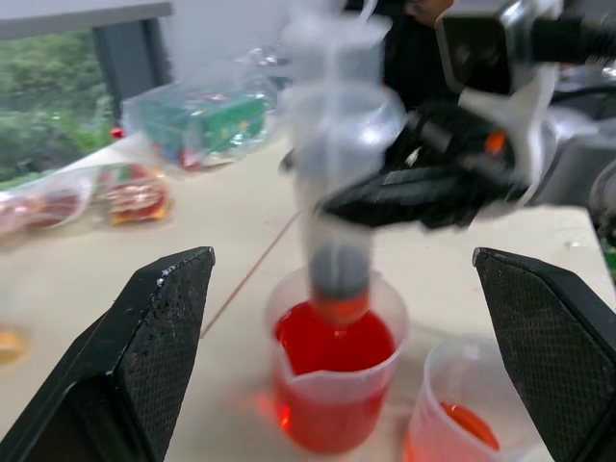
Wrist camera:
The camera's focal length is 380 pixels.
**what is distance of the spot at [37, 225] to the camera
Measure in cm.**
It's 43.9 cm away.

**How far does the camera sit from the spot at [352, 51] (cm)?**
It's roughly 13.0 cm from the lens.

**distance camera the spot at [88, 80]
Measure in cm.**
Looks like 97.1 cm.

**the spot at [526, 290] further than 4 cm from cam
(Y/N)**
Y

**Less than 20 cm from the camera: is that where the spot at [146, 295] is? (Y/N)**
Y

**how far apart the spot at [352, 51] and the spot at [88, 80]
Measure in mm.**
Close to 1081 mm.

